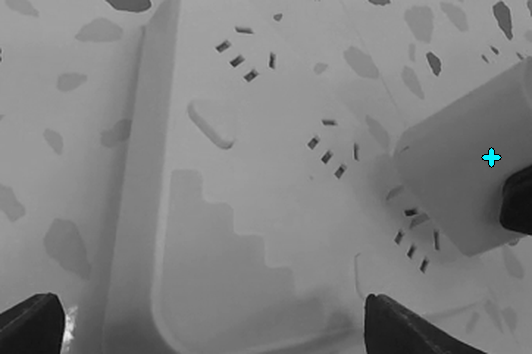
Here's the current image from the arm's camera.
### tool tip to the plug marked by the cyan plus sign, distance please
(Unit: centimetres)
8.1

